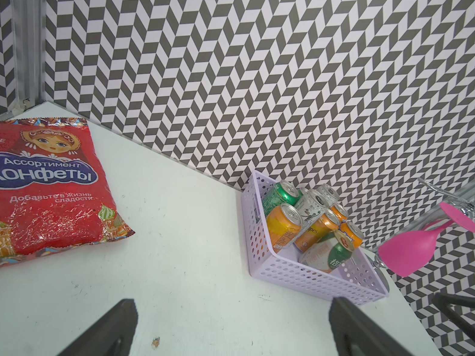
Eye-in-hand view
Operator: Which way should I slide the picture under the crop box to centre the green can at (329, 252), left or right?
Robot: left
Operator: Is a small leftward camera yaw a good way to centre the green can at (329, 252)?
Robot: no
